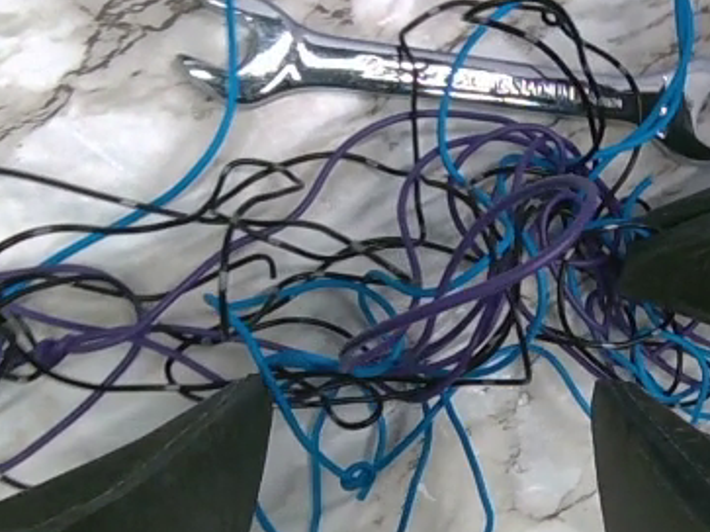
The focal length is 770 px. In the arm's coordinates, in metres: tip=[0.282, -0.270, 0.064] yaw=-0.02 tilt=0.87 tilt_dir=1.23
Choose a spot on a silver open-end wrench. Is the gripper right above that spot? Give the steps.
Silver open-end wrench: at (288, 59)
Going straight down, the gripper lands at: (384, 372)
Error right in the image ≈ -0.021 m
Error up in the image ≈ 0.073 m
Image right, in the arm's axes = (cos(yaw), sin(yaw)) = (cos(-0.02), sin(-0.02)) = (1.000, -0.020)
Image up, in the arm's axes = (-sin(yaw), cos(yaw)) = (0.020, 1.000)
Move = error right * image right + error up * image up = -0.021 * (1.000, -0.020) + 0.073 * (0.020, 1.000) = (-0.020, 0.073) m
New position = tip + move = (0.282, -0.270) + (-0.020, 0.073) = (0.262, -0.197) m
Length of the move = sqrt((-0.020)^2 + 0.073^2) = 0.076 m
Lined up (within 0.02 m)? 0.076 >= 0.02, so no
